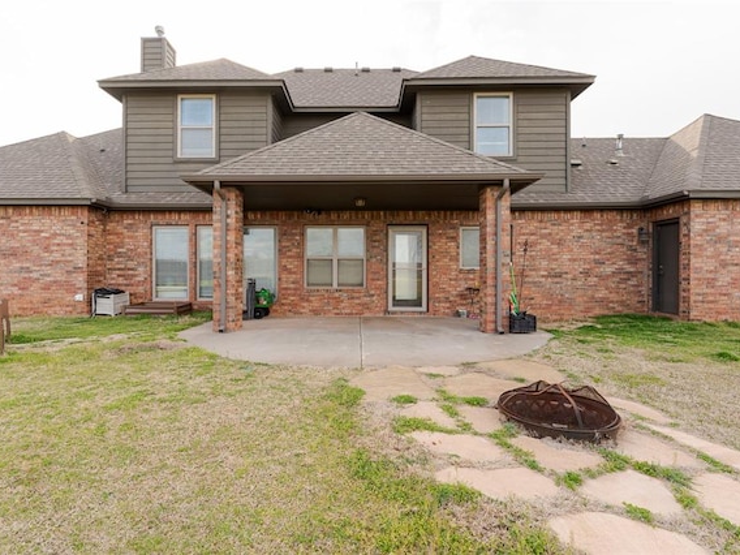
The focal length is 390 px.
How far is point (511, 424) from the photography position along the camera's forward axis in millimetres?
3201

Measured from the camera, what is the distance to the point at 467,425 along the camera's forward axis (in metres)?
3.19

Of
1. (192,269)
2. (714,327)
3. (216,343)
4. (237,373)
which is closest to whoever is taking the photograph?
(237,373)

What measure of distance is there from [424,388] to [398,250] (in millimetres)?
6336

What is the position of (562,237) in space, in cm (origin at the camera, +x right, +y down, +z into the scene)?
(483, -100, 996)

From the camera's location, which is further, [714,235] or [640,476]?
[714,235]

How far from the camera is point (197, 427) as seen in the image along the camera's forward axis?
10.2 ft

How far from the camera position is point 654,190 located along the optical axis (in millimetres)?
9790

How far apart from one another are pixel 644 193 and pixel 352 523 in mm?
11231

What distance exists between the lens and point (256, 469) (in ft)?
8.18

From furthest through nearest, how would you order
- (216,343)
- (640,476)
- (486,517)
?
(216,343), (640,476), (486,517)

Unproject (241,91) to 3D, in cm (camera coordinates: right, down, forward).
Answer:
(-336, -485, 1010)

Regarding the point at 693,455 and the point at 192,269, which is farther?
the point at 192,269

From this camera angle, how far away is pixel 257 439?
2.91 meters

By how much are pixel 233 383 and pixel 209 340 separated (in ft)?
8.15

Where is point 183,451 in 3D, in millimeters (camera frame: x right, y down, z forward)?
(-1323, 1230, 2722)

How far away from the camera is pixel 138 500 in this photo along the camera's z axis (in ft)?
7.08

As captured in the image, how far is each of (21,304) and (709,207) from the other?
52.2 ft

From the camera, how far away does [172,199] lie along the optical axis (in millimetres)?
9911

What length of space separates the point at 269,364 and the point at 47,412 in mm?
2277

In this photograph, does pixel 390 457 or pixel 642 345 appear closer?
pixel 390 457

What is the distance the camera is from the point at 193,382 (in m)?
4.27

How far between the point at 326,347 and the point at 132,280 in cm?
675
